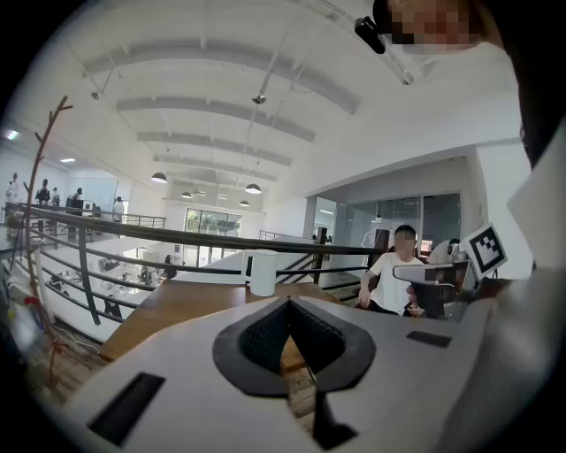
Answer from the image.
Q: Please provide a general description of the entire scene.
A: The view shows a gripper with dark fingers in front of a wooden table on an upper level beside a dark railing. A white cylindrical object stands on the table, and a person in a white shirt is seated to the right. Beyond the railing is a bright, open interior with a white beamed ceiling, hanging lamps and several people in the distance.
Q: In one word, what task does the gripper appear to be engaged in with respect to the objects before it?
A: Grasping
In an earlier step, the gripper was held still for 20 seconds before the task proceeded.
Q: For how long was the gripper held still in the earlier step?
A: The gripper was held still for 20 seconds.
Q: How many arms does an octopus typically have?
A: An octopus typically has eight arms.
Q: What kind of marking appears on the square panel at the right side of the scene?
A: A black-and-white fiducial marker pattern
Q: For this image, determine the depth of the spot at (261, 272). In meters, please.
A: 0.69 meters
